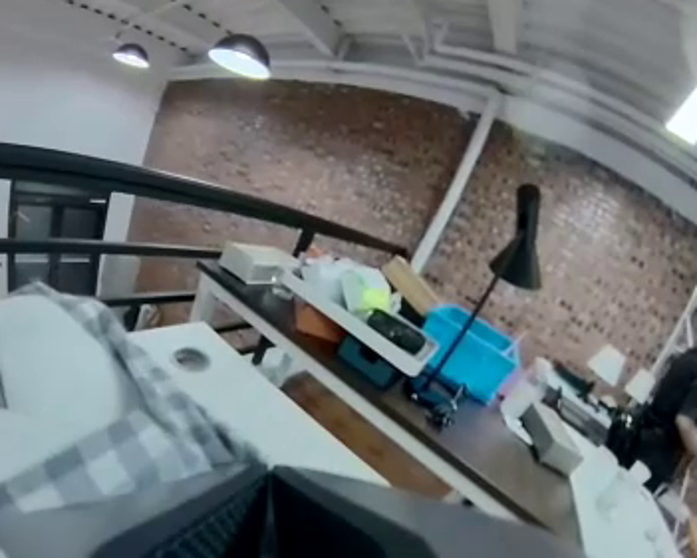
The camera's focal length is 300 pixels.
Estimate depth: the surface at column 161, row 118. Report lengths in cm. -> 499.4 centimetres
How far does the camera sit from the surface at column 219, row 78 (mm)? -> 4237 millimetres
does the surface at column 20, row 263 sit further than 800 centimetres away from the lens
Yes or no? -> no
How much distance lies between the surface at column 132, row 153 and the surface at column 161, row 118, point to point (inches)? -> 37.4 inches
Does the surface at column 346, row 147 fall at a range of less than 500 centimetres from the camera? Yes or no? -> yes
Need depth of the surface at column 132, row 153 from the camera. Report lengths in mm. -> 4900 millimetres
